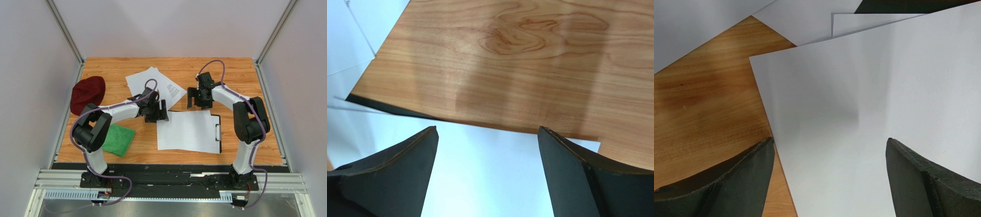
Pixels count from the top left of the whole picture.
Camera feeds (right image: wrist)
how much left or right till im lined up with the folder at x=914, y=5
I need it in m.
Something like 0.053 m right.
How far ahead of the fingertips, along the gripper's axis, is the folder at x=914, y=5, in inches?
Still 2.7 in.
